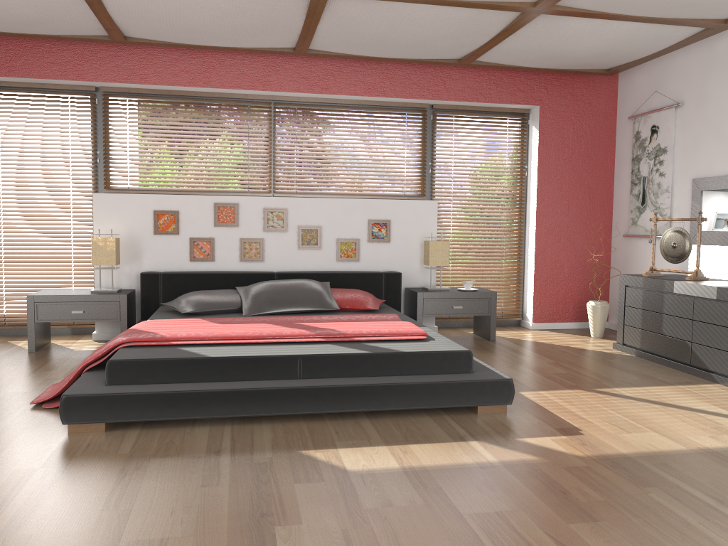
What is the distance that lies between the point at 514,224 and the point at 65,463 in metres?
4.68

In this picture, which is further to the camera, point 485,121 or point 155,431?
point 485,121

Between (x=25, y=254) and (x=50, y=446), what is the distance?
3152 millimetres

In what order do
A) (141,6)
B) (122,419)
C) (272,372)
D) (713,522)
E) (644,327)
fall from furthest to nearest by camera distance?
(644,327)
(141,6)
(272,372)
(122,419)
(713,522)

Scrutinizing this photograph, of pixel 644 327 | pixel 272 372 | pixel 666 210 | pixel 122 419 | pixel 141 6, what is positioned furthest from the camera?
pixel 666 210

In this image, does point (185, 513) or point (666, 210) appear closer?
point (185, 513)

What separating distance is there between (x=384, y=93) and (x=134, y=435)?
378 cm

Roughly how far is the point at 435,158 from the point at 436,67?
802 millimetres

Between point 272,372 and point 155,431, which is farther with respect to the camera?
point 272,372

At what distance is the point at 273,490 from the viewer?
7.52 feet

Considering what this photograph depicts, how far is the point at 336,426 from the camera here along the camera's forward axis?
3.03 metres

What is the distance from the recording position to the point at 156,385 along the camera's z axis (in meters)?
3.02

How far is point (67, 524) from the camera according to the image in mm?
2011

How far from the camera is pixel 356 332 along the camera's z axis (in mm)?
3619

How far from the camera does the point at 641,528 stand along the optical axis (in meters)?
2.03

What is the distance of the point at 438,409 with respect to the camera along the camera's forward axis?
3328mm

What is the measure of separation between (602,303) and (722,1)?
8.49 feet

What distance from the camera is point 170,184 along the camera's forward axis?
215 inches

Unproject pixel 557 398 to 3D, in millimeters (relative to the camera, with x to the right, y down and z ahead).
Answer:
(1096, 713, 3581)

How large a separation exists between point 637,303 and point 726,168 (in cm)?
118

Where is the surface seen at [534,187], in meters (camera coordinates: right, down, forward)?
(1.61, -0.81, 5.97)

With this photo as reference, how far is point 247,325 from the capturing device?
377 cm

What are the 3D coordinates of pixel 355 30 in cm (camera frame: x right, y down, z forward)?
(-6, -171, 445)
